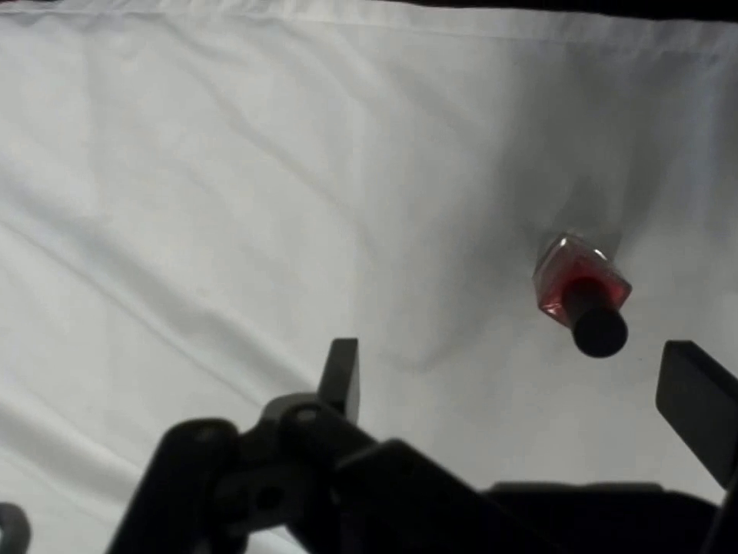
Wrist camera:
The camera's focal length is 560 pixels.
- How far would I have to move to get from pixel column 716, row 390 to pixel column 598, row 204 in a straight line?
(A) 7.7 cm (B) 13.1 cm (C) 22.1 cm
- (B) 13.1 cm
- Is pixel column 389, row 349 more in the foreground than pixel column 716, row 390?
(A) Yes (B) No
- (B) No
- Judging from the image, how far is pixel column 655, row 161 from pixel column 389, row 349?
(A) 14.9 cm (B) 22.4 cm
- (A) 14.9 cm
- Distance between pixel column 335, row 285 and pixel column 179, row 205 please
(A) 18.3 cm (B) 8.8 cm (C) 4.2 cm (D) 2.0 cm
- (B) 8.8 cm
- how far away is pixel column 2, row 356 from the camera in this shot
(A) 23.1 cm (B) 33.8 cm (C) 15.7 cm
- (B) 33.8 cm
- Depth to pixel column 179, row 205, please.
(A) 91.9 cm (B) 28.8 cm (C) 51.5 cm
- (B) 28.8 cm
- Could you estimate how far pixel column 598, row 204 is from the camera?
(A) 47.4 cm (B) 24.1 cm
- (B) 24.1 cm
